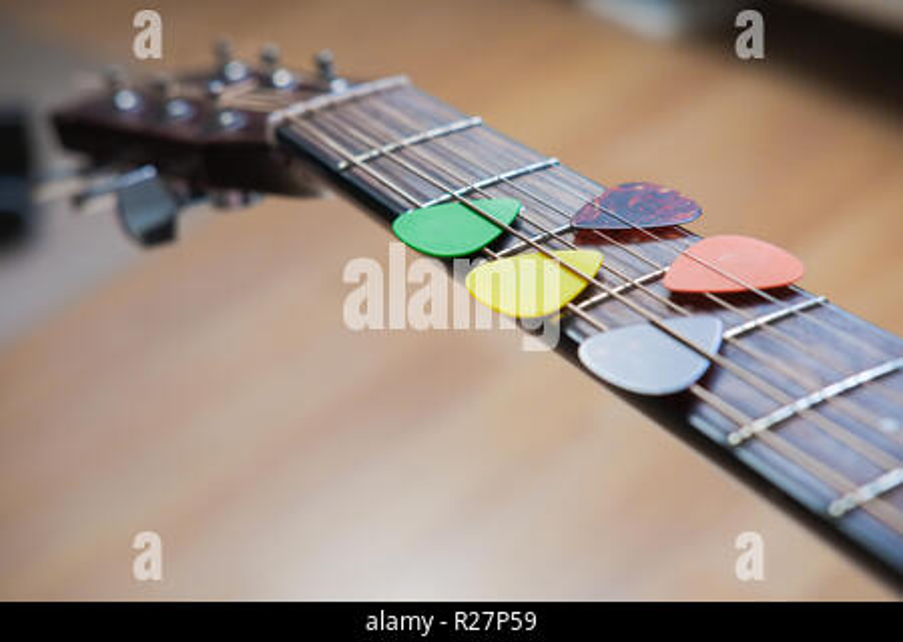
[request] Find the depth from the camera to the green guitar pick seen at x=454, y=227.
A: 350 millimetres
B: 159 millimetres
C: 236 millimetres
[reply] A: 350 millimetres
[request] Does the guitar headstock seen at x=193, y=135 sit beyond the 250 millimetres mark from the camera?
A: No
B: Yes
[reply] B: Yes
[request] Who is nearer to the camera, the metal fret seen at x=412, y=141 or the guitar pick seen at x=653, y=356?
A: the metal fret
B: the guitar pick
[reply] B: the guitar pick
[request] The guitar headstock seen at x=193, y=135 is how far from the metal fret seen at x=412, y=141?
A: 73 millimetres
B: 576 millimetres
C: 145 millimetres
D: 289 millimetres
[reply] A: 73 millimetres
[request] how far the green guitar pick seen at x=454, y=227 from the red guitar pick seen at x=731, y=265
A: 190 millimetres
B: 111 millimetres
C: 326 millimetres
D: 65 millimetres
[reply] D: 65 millimetres
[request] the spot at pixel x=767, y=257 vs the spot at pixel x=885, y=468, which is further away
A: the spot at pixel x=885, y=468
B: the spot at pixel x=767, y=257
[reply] B: the spot at pixel x=767, y=257
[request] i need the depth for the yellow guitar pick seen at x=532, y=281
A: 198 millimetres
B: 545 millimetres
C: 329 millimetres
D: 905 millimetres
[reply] C: 329 millimetres
